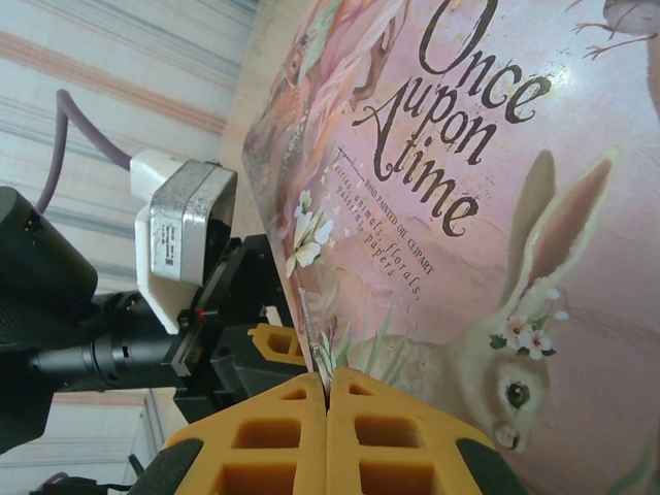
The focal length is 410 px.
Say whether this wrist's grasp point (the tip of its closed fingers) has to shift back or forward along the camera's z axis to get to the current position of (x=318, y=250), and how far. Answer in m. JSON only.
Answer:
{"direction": "forward", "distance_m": 0.049}

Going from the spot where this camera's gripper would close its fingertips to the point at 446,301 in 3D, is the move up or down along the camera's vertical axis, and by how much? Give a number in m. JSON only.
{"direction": "up", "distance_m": 0.021}

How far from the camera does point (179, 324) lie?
0.627 ft

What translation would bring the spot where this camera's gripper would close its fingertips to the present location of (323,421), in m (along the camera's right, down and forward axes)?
(-0.001, -0.003, -0.024)

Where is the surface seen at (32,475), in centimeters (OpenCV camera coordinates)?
(-49.5, 38.7, 67.7)

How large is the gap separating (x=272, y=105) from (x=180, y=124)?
1.871 feet

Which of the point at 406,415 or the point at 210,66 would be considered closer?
the point at 406,415

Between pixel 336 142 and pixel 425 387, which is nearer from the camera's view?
pixel 425 387

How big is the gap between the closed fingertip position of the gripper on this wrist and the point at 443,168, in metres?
0.062

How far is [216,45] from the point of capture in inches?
28.53

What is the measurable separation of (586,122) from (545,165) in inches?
0.42

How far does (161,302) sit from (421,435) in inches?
5.78

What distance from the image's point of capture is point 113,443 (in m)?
0.735

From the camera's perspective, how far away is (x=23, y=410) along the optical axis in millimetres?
216

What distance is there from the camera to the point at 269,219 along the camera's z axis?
0.183m

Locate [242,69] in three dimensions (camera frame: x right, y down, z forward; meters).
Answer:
(-0.142, -0.295, 0.680)

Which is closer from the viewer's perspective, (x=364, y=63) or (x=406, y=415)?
(x=406, y=415)

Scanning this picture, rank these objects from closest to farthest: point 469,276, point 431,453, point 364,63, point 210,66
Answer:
point 431,453 → point 469,276 → point 364,63 → point 210,66

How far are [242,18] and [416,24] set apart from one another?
720mm

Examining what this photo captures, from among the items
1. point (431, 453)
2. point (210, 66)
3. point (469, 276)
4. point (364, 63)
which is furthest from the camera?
point (210, 66)

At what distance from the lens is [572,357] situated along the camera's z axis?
0.234 ft

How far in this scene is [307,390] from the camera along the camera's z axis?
8.2cm

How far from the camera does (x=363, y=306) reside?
0.380 ft

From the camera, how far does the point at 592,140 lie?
3.04 inches

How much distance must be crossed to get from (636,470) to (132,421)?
33.43 inches

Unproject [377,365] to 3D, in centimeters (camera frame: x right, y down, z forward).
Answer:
(1.3, 3.1, 10.6)

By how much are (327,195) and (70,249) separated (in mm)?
139
